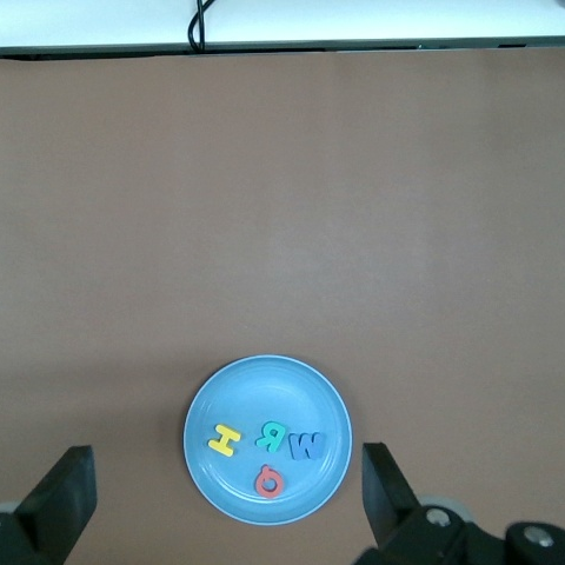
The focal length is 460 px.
the blue plate, width
About 200mm
Tell me the distance from the viewpoint to the blue plate.
About 551mm
